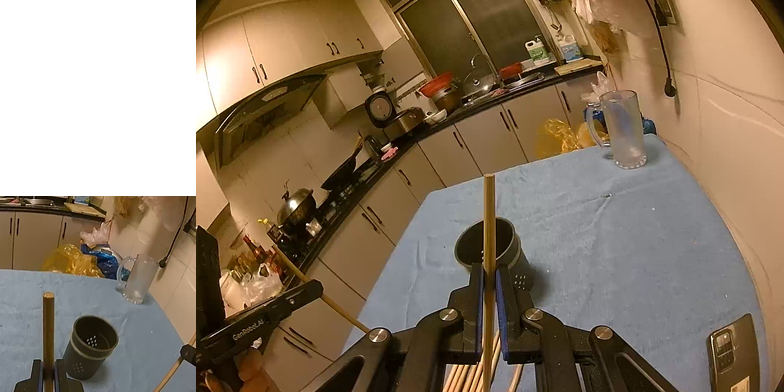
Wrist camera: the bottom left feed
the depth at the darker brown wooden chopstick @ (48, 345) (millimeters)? Around 98 millimeters
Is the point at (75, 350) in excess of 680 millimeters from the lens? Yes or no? No
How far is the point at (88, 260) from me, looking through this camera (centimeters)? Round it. Around 99 centimeters
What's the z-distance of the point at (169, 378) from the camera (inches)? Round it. Around 8 inches
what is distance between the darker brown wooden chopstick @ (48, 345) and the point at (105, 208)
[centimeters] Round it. Around 155 centimeters
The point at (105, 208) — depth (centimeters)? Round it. Around 146 centimeters
